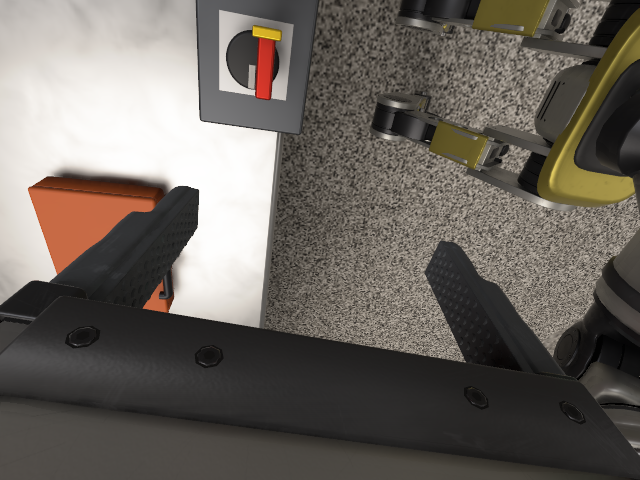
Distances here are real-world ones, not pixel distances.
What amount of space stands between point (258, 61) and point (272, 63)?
0.042 feet

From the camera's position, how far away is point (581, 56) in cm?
52.4

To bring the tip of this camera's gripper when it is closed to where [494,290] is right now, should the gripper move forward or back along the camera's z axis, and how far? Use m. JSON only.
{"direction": "back", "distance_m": 0.029}

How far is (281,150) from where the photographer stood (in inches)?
16.70

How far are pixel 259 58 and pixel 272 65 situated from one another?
13 mm

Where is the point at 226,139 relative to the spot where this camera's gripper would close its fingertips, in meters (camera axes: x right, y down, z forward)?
(-0.116, -0.122, 0.253)

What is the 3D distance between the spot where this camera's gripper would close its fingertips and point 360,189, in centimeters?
129.1

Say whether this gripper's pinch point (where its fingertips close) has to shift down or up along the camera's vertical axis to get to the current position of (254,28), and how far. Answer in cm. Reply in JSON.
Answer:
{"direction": "up", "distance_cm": 18.1}

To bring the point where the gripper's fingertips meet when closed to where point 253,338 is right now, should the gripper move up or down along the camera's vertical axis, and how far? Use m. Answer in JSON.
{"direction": "down", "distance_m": 0.022}

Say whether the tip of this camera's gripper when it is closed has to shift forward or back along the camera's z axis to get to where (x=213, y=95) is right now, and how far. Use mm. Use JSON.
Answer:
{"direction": "forward", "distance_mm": 212}

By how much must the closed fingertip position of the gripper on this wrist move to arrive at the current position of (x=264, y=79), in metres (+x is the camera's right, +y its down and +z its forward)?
(-0.053, -0.150, 0.159)

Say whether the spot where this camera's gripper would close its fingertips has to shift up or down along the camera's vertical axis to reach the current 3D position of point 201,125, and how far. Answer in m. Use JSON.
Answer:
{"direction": "up", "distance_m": 0.135}

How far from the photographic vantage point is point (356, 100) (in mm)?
1211

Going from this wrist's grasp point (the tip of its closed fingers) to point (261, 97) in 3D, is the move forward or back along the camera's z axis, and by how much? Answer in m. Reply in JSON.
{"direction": "forward", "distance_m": 0.168}

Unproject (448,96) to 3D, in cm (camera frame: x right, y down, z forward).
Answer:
(48.5, -54.1, 123.3)

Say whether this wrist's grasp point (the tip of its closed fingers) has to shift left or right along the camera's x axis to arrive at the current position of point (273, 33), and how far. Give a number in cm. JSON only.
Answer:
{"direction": "left", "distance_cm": 4.1}

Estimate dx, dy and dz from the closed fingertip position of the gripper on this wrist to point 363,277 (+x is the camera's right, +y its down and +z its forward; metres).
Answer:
(0.225, 0.197, 1.542)

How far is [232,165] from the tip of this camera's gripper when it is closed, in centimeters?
30.9

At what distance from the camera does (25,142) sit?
1.267ft

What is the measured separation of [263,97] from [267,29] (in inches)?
2.25
